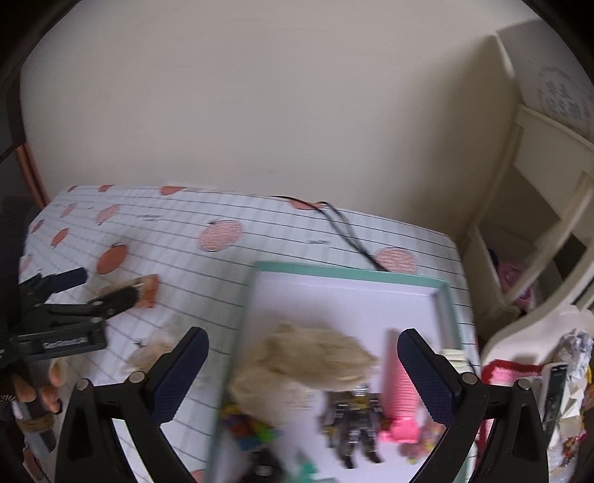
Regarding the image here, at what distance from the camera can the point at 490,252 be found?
0.368m

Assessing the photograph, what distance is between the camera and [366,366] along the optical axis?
0.148 meters

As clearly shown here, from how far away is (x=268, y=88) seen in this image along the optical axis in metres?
0.303

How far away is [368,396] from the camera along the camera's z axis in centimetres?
16.0

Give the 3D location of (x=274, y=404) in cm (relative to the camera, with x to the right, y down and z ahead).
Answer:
(-1.9, 9.8, 13.7)

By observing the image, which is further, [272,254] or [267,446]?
[272,254]

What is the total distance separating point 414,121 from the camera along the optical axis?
28.9 cm

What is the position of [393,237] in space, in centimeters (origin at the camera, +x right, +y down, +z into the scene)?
(14.3, -3.9, 33.3)

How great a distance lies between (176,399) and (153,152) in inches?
22.91

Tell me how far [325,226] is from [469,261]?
1.029 feet

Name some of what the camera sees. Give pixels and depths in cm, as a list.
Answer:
- beige plush toy (307, 360): 14.7 cm
- pink comb (402, 401): 15.6 cm

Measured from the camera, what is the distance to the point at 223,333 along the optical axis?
0.224 metres

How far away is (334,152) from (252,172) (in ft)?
0.569

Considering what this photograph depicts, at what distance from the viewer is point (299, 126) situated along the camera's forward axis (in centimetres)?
34.9

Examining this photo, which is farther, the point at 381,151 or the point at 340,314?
the point at 381,151

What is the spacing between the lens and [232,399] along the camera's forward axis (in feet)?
0.512

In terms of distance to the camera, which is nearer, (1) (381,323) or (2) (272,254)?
(1) (381,323)

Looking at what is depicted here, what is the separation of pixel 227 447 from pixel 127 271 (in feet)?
0.901
